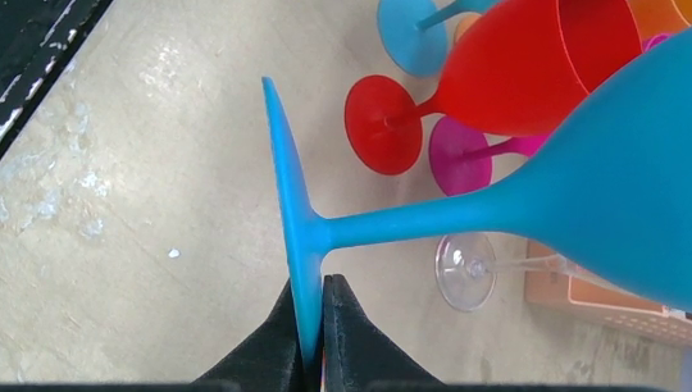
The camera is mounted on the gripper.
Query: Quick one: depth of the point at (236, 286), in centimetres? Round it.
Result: About 33 centimetres
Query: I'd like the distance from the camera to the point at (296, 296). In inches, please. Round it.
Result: About 4 inches
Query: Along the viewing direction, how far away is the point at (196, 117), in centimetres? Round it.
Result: About 33 centimetres
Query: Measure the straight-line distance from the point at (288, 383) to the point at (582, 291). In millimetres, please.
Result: About 496 millimetres
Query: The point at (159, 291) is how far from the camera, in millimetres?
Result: About 297 millimetres
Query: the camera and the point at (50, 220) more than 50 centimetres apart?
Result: No
